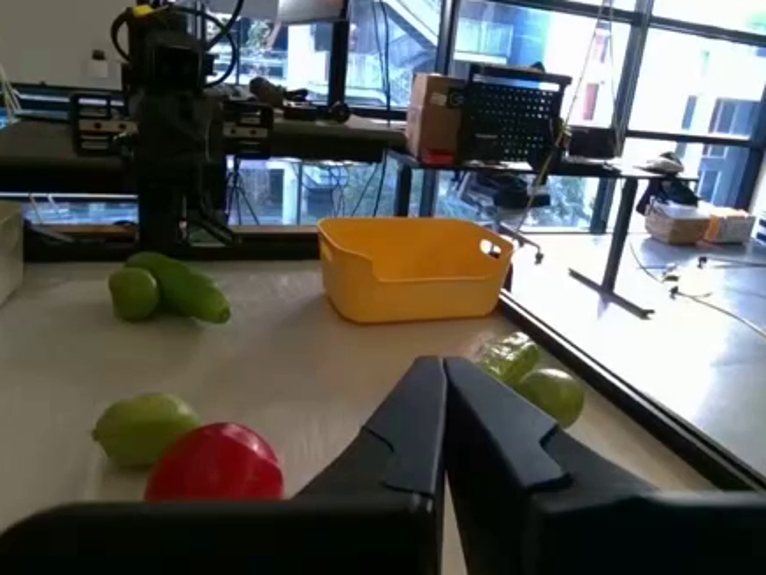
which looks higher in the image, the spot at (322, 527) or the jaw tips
The jaw tips are higher in the image.
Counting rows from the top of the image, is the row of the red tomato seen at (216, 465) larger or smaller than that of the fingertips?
The row number is larger for the red tomato seen at (216, 465).
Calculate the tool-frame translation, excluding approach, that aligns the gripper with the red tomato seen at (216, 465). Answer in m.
The alignment correction needed for the red tomato seen at (216, 465) in gripper coordinates is 0.100 meters left and 0.128 meters down.
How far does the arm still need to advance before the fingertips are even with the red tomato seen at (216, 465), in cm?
Around 13.6 centimeters to go.
